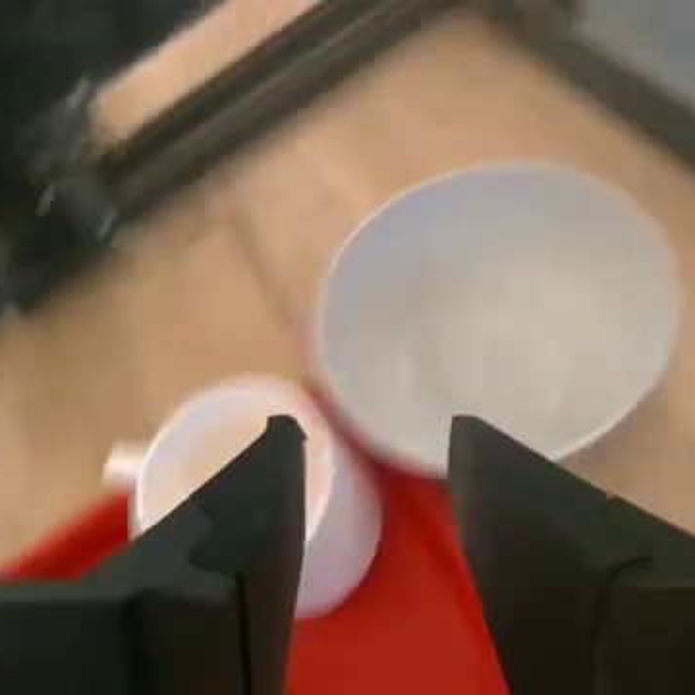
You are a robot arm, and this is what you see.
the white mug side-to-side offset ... Left: 58 millimeters.
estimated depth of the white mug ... 262 millimeters.
